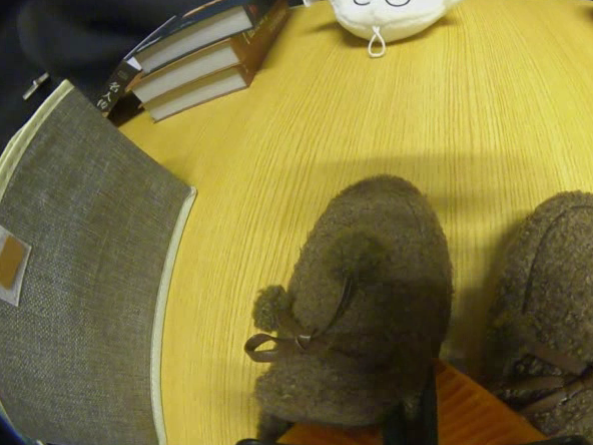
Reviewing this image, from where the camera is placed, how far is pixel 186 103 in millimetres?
397

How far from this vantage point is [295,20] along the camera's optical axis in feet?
1.57

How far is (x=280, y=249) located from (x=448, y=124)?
0.546 ft

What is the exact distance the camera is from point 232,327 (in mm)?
225

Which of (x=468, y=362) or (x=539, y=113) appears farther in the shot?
(x=539, y=113)

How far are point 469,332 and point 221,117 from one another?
0.35m

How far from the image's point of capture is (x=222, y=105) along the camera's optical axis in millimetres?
380

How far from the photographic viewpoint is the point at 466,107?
0.747 feet

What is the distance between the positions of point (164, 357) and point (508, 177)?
311 mm

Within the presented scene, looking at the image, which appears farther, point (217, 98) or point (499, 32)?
point (217, 98)

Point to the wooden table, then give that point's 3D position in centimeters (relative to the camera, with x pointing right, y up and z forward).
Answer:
[526,112], at (17.3, 10.6, 20.1)

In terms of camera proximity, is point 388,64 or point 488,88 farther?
point 388,64

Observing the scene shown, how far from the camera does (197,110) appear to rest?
1.314 ft

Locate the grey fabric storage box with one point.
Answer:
(77, 283)

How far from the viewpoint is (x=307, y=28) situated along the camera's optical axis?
43.5cm

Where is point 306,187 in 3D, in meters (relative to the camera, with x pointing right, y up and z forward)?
(0.007, 0.030, 0.254)

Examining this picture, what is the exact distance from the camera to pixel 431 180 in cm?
20.7

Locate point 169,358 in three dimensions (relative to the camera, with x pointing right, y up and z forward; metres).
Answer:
(-0.118, -0.122, 0.242)

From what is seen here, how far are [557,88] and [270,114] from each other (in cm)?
28.0
